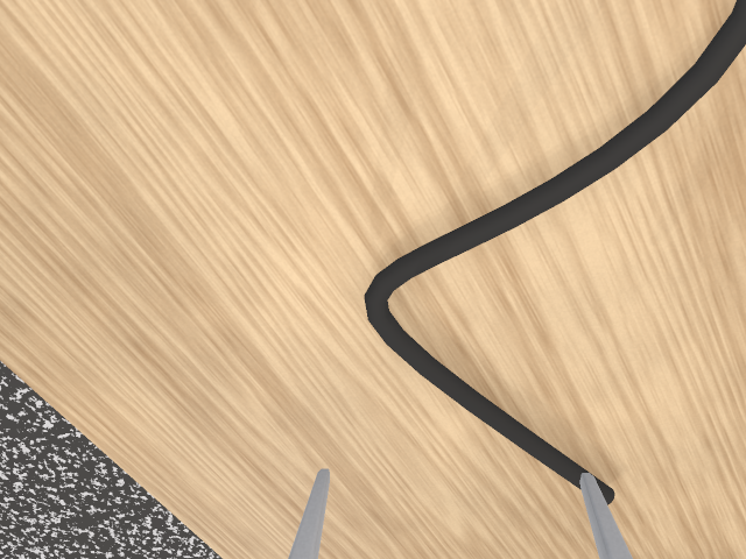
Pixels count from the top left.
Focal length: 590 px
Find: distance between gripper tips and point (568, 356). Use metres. 0.048 m
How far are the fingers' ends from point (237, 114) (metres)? 0.103 m
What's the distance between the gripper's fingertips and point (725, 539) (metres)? 0.123 m
